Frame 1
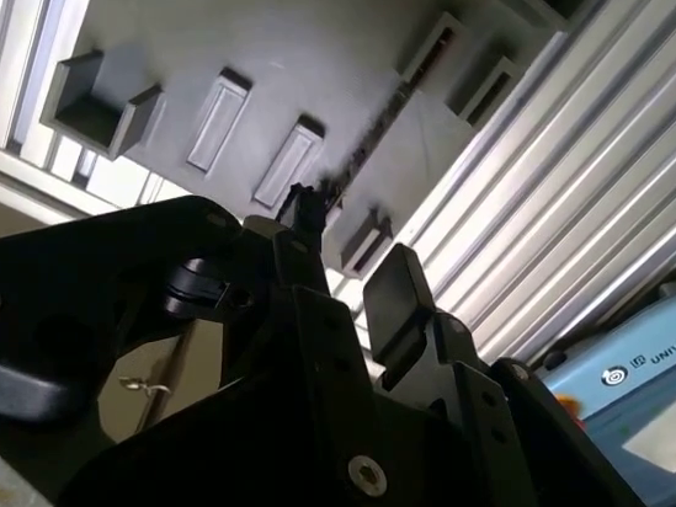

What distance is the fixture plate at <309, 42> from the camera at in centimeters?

approximately 25.2cm

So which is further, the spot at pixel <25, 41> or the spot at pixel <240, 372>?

the spot at pixel <25, 41>

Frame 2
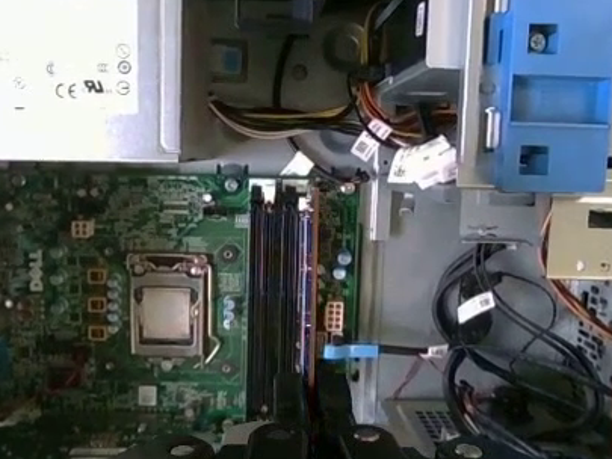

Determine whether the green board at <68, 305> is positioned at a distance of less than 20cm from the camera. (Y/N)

N

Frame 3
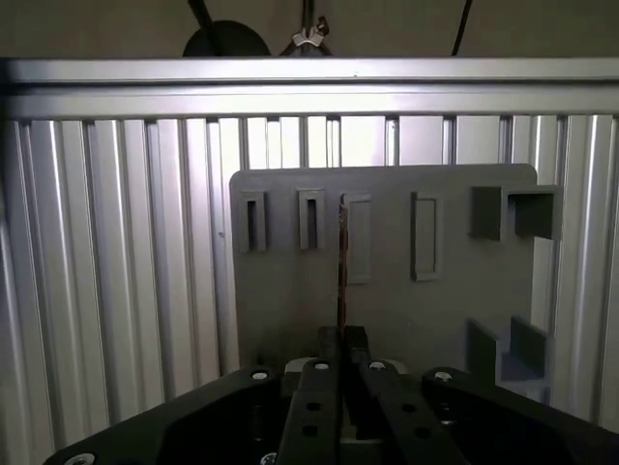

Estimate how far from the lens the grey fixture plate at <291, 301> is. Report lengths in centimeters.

approximately 25.8cm

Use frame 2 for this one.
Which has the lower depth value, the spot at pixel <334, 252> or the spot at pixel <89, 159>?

the spot at pixel <89, 159>

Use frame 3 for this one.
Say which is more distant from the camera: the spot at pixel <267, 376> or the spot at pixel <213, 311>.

the spot at pixel <213, 311>

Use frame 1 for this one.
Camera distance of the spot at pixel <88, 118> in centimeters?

approximately 25.1cm

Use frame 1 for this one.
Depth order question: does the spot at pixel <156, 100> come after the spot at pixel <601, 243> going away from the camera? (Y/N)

N

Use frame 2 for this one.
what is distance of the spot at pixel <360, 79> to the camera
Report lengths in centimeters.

approximately 31.4cm

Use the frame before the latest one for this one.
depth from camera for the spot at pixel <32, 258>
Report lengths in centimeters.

approximately 36.6cm

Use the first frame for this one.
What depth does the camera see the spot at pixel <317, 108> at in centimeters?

approximately 26.9cm

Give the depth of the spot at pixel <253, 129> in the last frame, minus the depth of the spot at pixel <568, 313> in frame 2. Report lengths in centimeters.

-15.5cm

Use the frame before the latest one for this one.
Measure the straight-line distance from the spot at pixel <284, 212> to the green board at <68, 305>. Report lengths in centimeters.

approximately 15.0cm

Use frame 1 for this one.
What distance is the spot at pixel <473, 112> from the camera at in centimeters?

approximately 25.4cm

